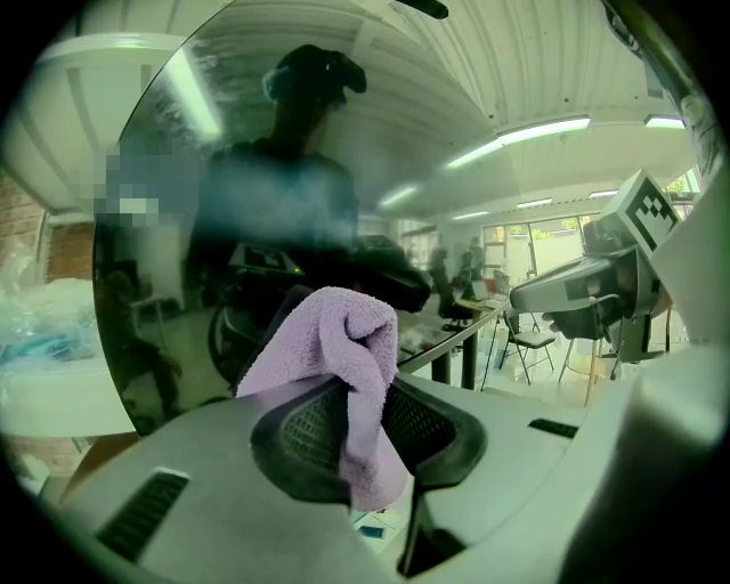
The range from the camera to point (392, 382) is 9 centimeters.
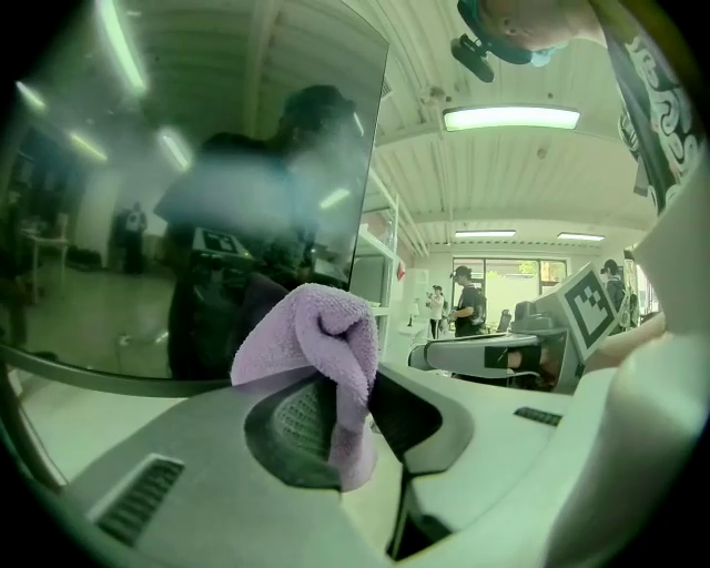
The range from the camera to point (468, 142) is 149 centimeters.
